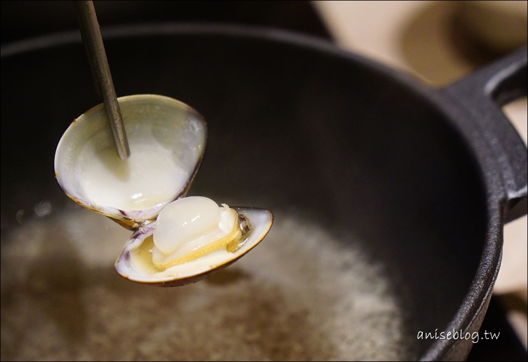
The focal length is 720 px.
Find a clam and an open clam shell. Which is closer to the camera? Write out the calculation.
Clam: at (155, 192), depth ≈ 23.7 cm
Open clam shell: at (192, 269), depth ≈ 20.7 cm
Compare the depths: 20.7 < 23.7
Closer to the camera: open clam shell
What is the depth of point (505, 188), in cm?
24.6
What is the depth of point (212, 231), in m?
0.219
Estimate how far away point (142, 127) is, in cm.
23.8
